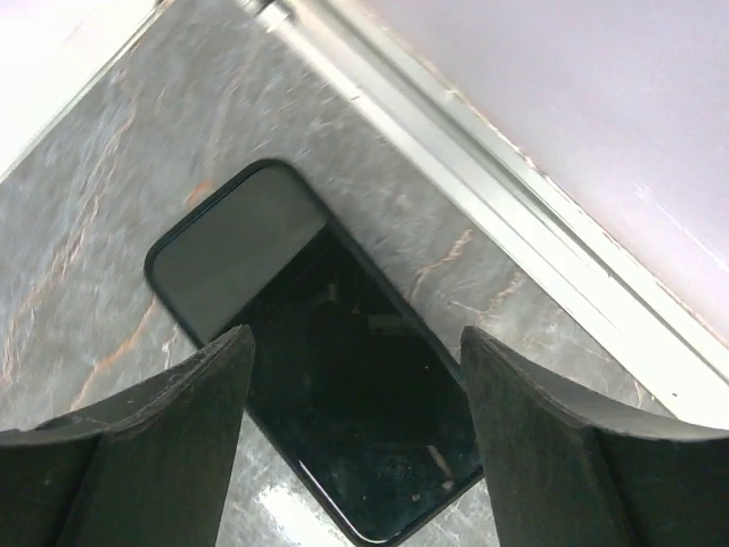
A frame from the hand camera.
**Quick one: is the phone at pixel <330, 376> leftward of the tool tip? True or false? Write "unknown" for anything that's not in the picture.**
True.

